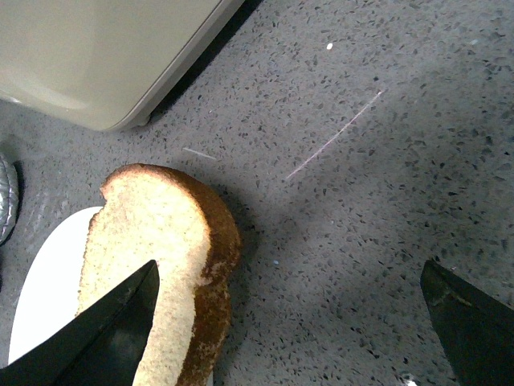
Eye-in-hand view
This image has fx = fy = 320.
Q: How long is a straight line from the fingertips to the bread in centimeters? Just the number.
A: 6.8
